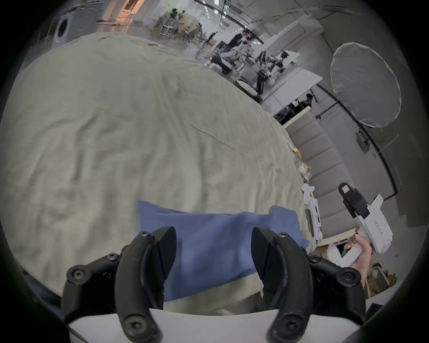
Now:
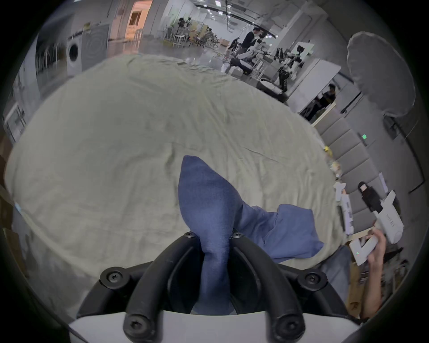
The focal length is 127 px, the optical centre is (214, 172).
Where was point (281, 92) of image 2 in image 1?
[256, 94]
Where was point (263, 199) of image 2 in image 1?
[203, 189]
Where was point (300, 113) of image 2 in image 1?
[273, 116]
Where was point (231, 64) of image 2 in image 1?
[212, 61]
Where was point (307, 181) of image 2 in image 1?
[271, 177]
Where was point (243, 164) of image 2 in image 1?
[181, 141]
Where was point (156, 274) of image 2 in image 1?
on the gripper
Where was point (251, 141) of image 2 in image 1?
[200, 119]
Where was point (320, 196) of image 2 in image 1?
[287, 196]
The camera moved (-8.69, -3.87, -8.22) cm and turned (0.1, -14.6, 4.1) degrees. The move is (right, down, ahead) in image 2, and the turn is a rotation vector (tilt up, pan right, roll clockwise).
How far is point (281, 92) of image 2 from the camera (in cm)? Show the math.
Match in image 1: (256, 94)
Lens distortion: too large to triangulate
Depth by eye ~ 210.8 cm
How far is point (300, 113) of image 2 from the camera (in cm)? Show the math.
Match in image 1: (273, 116)
Lens distortion: too large to triangulate
Depth by eye ~ 225.2 cm
